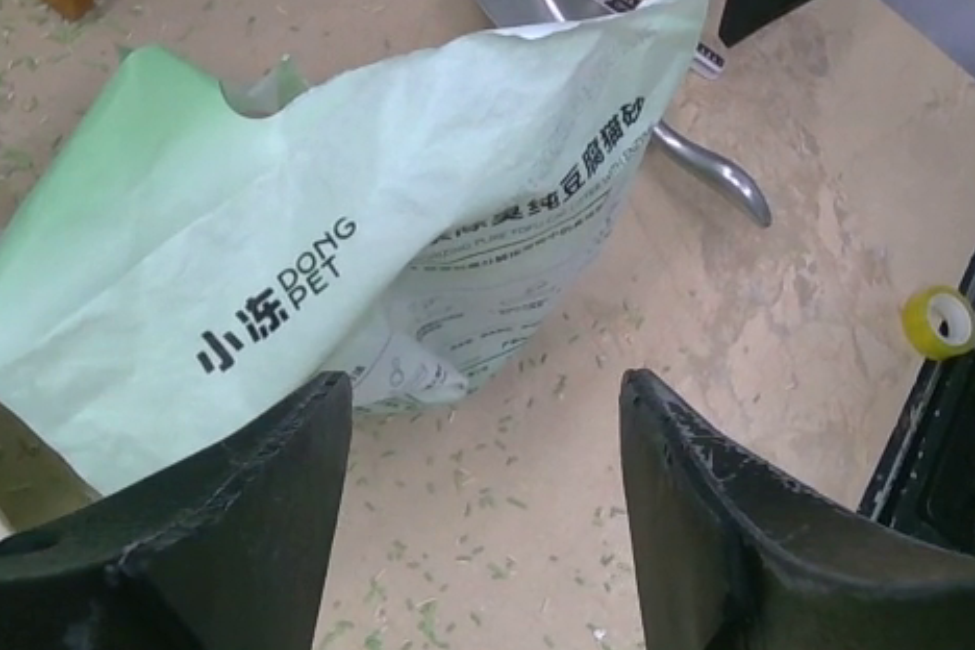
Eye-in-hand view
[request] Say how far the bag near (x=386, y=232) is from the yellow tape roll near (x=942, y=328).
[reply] 0.448 m.
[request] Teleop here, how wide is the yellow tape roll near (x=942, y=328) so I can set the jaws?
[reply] 0.048 m.
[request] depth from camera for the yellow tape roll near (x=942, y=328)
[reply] 0.550 m.
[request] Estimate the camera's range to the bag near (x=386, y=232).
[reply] 0.249 m.
